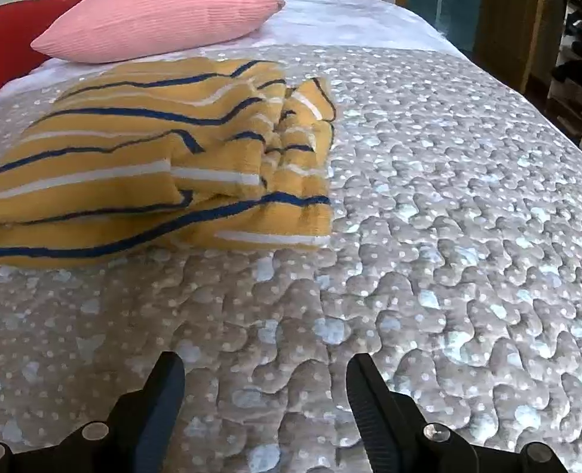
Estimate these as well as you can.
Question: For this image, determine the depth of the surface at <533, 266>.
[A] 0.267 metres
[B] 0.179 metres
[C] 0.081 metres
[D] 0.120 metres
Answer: B

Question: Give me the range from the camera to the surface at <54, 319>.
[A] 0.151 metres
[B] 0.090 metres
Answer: A

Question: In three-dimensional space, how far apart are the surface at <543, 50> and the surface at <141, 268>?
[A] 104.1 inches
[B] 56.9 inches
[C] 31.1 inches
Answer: A

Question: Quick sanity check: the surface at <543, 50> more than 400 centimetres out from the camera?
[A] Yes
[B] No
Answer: B

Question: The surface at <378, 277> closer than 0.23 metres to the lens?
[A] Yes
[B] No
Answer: A

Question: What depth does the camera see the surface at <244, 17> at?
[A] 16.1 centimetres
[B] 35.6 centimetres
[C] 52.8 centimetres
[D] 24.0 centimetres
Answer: C

